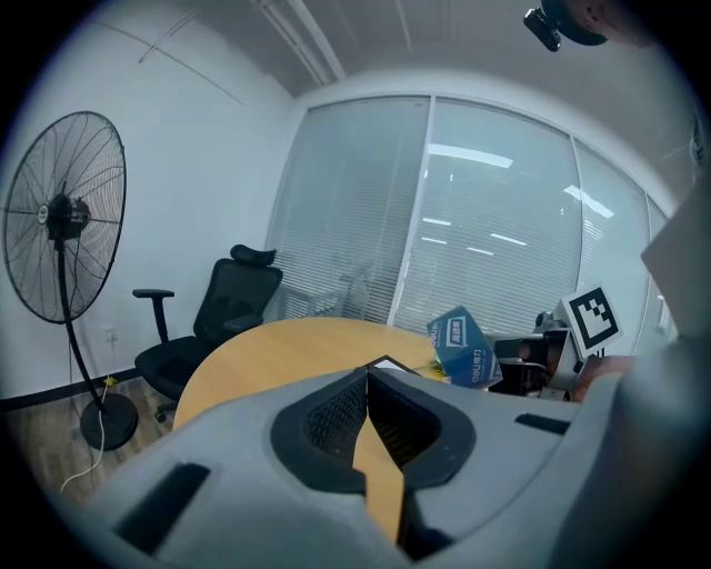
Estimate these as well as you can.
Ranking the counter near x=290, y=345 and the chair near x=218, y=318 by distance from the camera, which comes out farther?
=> the chair
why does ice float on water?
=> Ice is less dense than liquid water because its molecules spread into an open crystal structure when it freezes.
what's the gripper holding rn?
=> Nothing that I can see between the jaws.
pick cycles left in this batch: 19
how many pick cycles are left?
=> 19 pick cycles
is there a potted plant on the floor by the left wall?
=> No, no plant there.
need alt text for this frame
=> Wrist-camera view of a gripper over a round wooden table in an office with a mesh chair, a standing fan and blinds behind glass.
